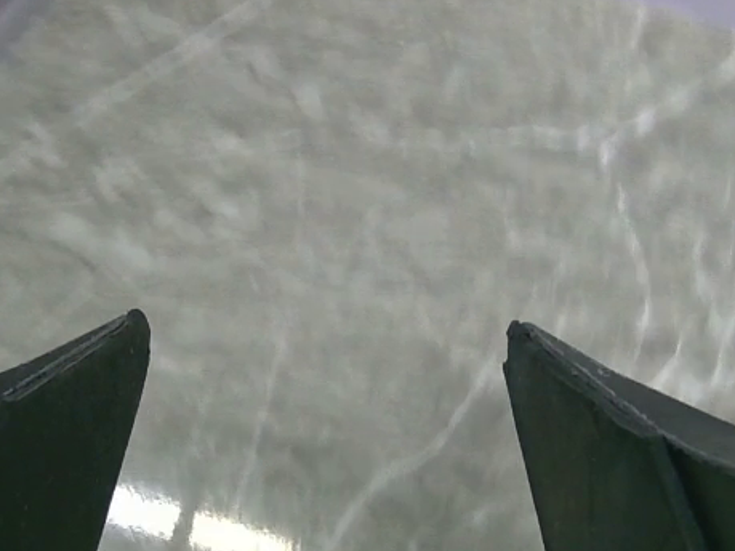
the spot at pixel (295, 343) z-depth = 26.6 cm
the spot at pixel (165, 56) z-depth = 33.4 cm
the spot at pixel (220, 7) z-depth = 35.9 cm
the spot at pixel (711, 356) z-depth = 30.2 cm
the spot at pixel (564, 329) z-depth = 29.4 cm
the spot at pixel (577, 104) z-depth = 37.3 cm
